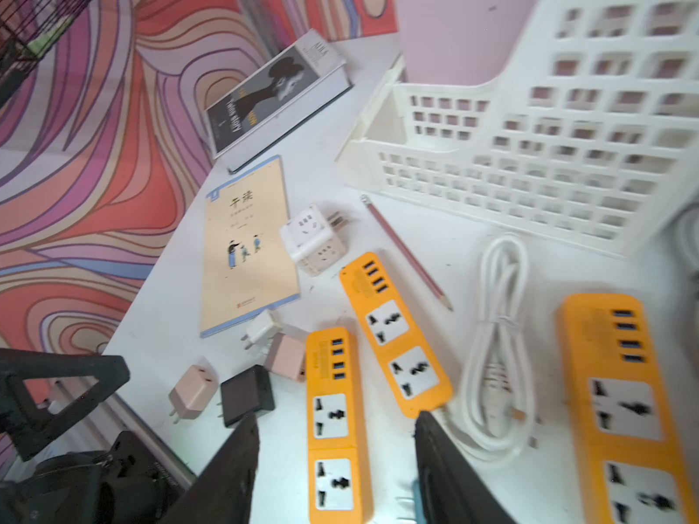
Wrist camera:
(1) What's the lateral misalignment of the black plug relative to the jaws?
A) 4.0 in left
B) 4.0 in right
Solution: A
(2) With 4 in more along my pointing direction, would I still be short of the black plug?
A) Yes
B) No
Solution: A
